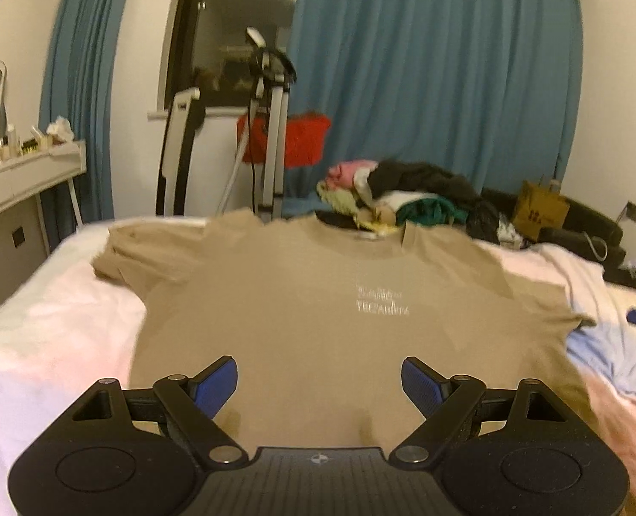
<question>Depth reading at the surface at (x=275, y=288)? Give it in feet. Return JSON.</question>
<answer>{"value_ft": 1.2}</answer>
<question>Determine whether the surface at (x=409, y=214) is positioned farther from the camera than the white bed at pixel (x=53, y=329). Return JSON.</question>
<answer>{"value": true}</answer>
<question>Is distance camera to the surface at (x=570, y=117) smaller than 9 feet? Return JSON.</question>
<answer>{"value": true}</answer>
